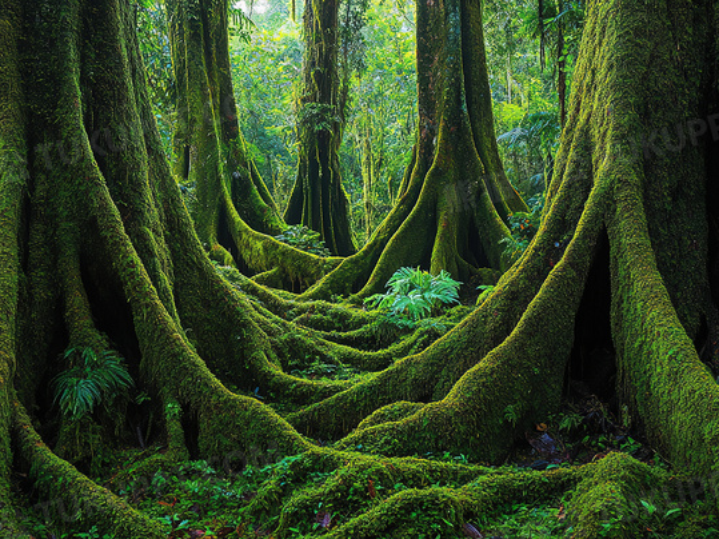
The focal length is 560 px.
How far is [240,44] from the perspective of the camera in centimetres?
2718

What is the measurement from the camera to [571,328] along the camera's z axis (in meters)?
4.45

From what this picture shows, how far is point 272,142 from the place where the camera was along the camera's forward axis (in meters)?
24.9

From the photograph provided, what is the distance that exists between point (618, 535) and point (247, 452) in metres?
2.35

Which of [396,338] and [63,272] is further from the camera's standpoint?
[396,338]

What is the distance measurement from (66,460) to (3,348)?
819 millimetres

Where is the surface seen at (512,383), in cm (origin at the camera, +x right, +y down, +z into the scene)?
(115, 86, 423)

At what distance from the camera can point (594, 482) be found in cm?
312

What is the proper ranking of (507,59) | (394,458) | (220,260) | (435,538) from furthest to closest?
(507,59) > (220,260) > (394,458) > (435,538)

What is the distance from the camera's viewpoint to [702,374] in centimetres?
347

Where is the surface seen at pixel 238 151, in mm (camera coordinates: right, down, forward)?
(-3042, -2955, 13825)

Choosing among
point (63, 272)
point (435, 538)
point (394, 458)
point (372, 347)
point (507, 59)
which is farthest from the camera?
point (507, 59)

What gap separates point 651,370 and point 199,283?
13.1 feet

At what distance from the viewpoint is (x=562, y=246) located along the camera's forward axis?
485 cm

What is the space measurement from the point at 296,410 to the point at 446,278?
4303mm

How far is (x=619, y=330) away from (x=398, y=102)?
20369 millimetres

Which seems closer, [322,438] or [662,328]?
[662,328]

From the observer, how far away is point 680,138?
4.74m

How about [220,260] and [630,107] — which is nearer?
[630,107]

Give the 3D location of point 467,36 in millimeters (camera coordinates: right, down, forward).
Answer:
(2170, -4688, 11203)

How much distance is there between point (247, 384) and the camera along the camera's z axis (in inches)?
207

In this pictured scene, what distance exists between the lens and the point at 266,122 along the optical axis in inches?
1010

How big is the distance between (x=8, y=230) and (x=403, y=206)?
7.42 m
